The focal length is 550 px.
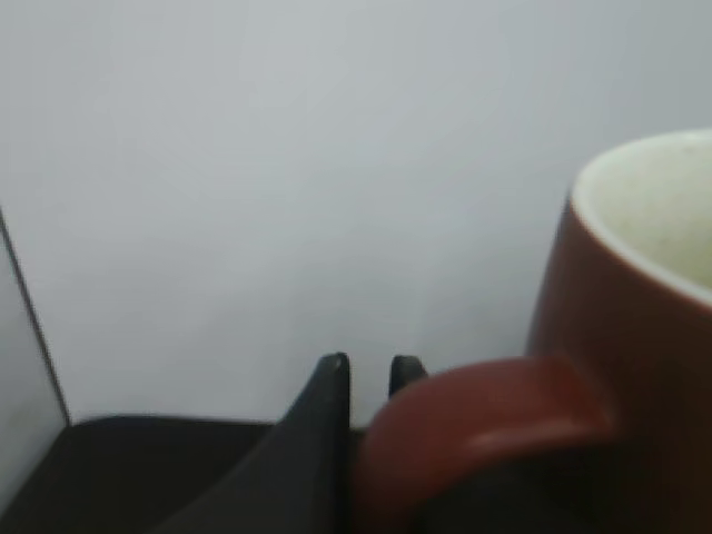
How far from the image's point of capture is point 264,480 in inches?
2.66

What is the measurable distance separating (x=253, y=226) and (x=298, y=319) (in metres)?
0.06

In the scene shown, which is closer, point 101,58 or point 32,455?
point 101,58

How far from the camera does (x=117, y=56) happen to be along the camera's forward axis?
0.27 meters

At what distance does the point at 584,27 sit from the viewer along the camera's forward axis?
236 millimetres

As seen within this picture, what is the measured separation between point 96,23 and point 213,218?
0.355 ft

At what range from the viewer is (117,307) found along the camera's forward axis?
33.7 cm

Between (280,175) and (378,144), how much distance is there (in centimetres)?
5.4

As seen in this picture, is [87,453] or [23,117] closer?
[23,117]

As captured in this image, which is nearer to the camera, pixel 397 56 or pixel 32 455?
pixel 397 56

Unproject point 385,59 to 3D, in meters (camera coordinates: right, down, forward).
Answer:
(0.014, -0.087, 0.253)

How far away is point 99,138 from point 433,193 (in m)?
0.18

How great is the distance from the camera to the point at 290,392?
0.35 metres

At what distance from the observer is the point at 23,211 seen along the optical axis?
315 millimetres

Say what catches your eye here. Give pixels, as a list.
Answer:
- red cup (634, 334)

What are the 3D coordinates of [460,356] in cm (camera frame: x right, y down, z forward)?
(6.1, 6.3, 32.0)

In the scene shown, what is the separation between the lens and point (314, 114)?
0.27 m

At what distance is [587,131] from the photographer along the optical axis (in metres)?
0.26
